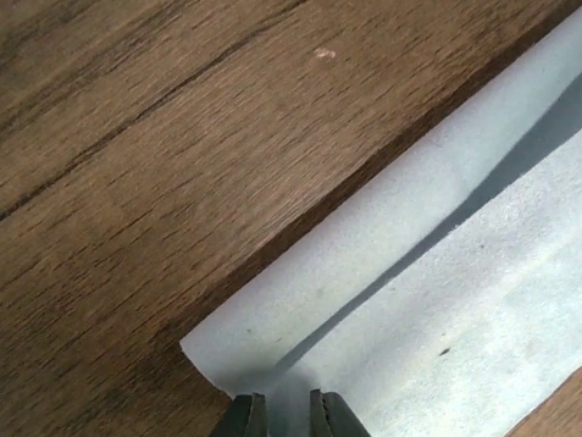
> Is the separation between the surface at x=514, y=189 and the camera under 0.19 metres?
Yep
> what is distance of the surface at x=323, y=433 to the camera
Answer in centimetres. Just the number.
7.4
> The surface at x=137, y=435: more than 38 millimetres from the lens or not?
Yep
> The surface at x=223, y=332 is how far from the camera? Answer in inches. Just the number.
3.5
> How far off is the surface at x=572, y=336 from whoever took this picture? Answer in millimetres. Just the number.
117
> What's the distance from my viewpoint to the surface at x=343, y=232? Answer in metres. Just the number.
0.097
